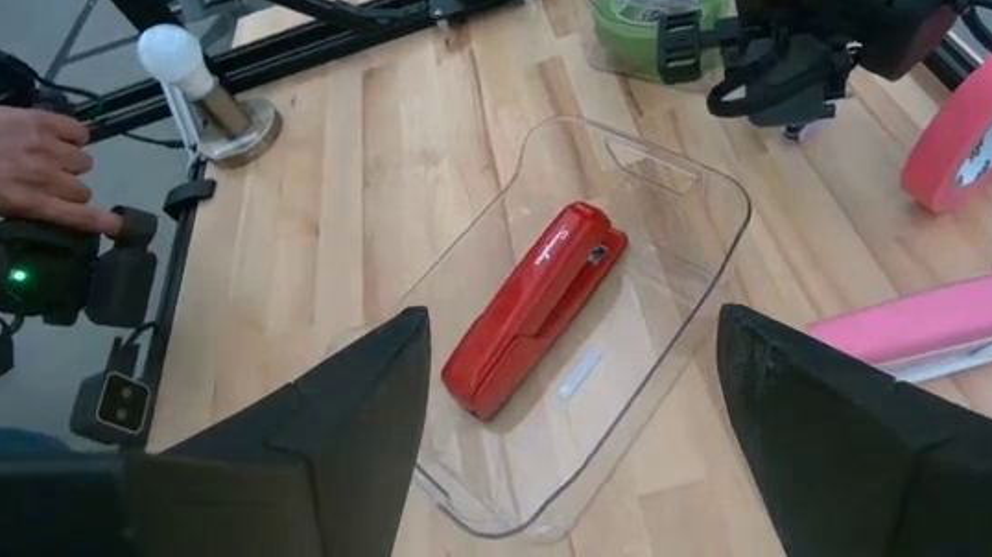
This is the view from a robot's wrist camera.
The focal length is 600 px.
1. I'm curious how long the red stapler is. Answer in millimetres. Answer in JSON.
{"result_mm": 167}
